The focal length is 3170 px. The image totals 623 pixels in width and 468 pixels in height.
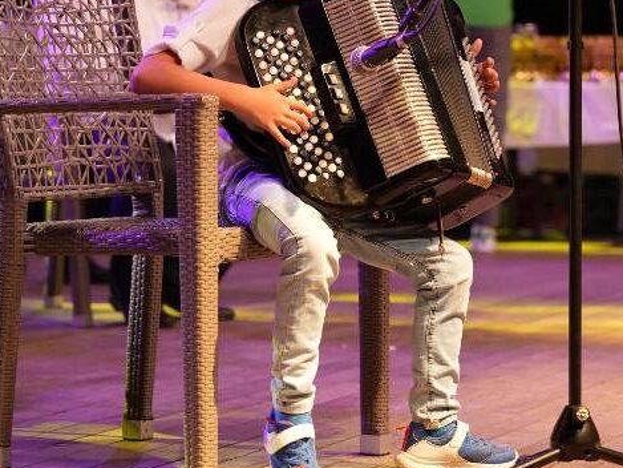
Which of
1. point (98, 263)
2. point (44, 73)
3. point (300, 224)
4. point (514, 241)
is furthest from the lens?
point (514, 241)

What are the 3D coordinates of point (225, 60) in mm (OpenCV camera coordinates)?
(-160, -321, 5869)

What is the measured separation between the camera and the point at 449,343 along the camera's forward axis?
234 inches

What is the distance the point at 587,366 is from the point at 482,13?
256 inches

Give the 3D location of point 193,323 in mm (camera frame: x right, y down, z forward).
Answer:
(-204, 155, 5479)

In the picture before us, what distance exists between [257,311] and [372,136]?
5348 mm

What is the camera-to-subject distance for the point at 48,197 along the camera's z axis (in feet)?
21.0

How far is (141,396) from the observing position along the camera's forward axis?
6589 mm

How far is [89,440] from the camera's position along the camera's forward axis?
6608mm

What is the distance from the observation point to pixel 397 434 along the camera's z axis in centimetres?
666

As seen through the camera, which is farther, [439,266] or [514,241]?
[514,241]

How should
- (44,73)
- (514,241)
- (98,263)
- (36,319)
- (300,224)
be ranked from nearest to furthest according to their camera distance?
(300,224) → (44,73) → (36,319) → (98,263) → (514,241)

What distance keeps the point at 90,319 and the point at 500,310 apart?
58.5 inches

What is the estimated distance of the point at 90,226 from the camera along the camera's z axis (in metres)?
5.98

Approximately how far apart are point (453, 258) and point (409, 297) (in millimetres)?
5689

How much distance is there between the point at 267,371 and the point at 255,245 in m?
2.55

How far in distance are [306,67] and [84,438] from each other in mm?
1359

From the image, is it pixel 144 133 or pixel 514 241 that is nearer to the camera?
pixel 144 133

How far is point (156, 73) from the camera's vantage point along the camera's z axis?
5703 millimetres

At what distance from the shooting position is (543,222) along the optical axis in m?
17.8

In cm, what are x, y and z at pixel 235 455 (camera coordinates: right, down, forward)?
(-15, 44, 628)

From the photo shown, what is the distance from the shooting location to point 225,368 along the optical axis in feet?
27.5

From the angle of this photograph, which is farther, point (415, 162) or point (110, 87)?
point (110, 87)
